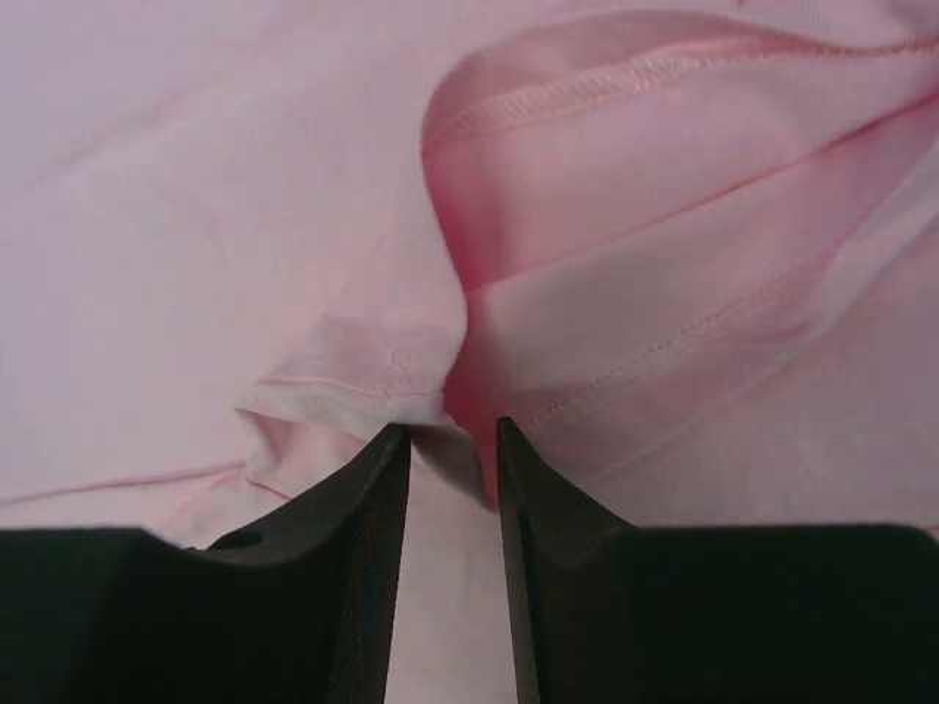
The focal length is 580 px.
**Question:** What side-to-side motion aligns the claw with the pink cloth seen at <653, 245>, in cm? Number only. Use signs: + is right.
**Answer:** 5.0

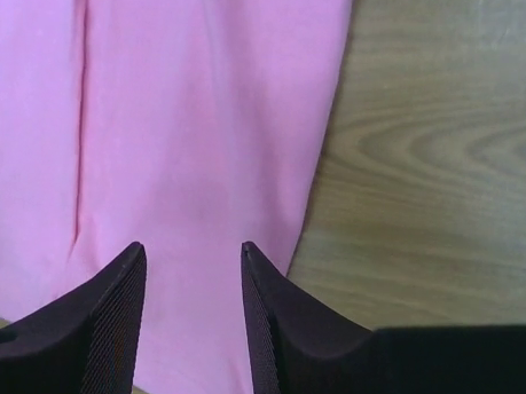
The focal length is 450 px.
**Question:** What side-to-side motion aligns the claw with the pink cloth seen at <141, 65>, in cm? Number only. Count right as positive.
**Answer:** -2.6

